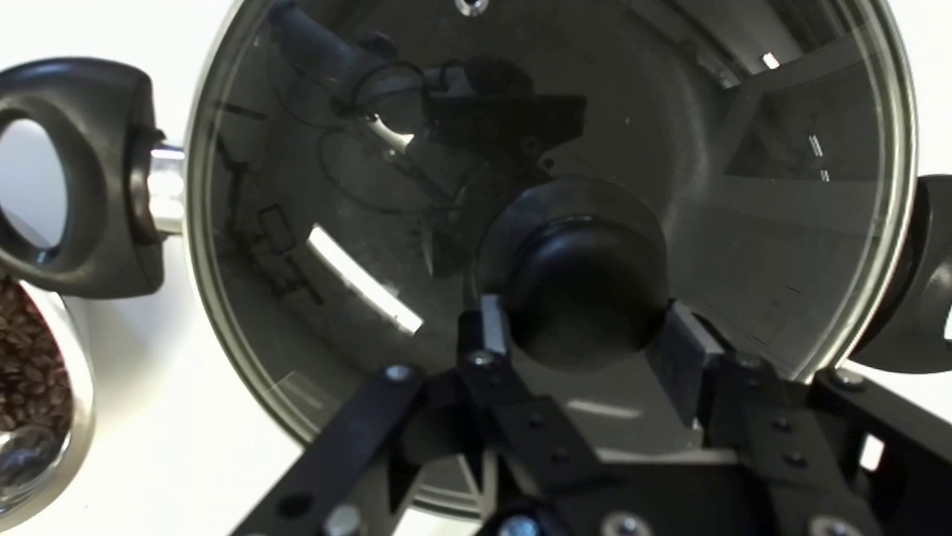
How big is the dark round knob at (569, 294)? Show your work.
Actual size ≈ 4.5 cm
Endpoints: (506, 294), (667, 294)
Apparent size = 667 - 506 = 161 px
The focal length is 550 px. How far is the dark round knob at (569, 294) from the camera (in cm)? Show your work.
Depth = focal length · actual size / apparent size = 550 · 4.5 / 161 = 15.4 cm
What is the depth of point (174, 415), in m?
0.319
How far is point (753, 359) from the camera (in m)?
0.127
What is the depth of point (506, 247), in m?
0.158
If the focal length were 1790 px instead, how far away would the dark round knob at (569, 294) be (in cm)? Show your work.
Depth = focal length · actual size / apparent size = 1790 · 4.5 / 161 = 50.0 cm
